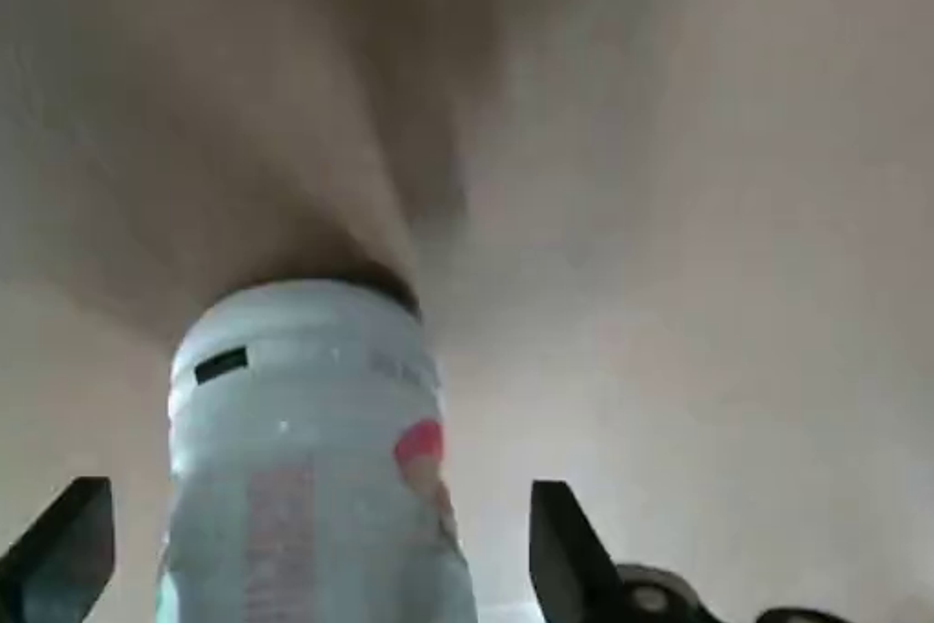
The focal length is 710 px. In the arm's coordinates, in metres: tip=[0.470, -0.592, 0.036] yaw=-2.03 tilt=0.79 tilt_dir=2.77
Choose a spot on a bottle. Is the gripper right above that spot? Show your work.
Bottle: pixel (314, 506)
Going straight down, the gripper lands at: (318, 334)
Offset right in the image ≈ -0.002 m
Offset up in the image ≈ 0.028 m (measured parallel to the ground, though from here the point appears below the landing spot)
Image right, in the arm's axes = (cos(yaw), sin(yaw)) = (cos(-2.03), sin(-2.03)) = (-0.443, -0.896)
Image up, in the arm's axes = (-sin(yaw), cos(yaw)) = (0.896, -0.443)
Move = offset right × image right + offset up × image up = -0.002 × (-0.443, -0.896) + 0.028 × (0.896, -0.443) = (0.026, -0.011) m
Target = tip + move = (0.470, -0.592) + (0.026, -0.011) = (0.496, -0.603) m
Length of the move = √(0.026² + (-0.011)²) = 0.028 m
Lined up (within 0.02 m)? 0.028 ≥ 0.02, so no
